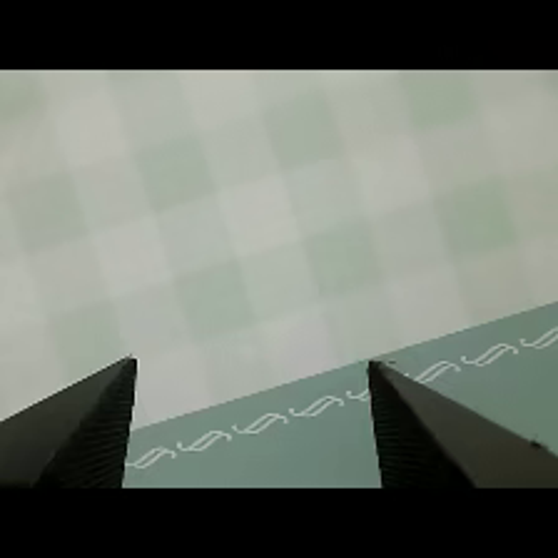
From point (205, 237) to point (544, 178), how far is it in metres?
0.194

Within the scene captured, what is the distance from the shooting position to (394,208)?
340 millimetres

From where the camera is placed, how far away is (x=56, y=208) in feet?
1.133

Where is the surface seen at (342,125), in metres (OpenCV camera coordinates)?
(0.046, -0.092, 0.337)

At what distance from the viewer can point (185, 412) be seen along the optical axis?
1.161ft

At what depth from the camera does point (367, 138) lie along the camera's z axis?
33.7 centimetres

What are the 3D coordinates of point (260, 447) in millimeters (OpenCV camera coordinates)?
(0, 94, 355)

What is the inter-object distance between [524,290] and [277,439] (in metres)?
0.167

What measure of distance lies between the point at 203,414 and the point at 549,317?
0.208 meters

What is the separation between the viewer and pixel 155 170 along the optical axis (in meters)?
0.342

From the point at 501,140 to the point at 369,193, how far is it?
0.079 m

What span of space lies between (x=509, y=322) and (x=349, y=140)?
139 mm

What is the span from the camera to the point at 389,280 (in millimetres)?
344

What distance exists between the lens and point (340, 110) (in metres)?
0.336

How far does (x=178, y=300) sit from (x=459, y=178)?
0.175 metres

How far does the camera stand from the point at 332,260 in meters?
0.344

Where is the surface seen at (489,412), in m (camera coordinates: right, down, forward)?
(0.134, 0.072, 0.349)

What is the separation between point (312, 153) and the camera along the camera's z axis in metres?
0.339
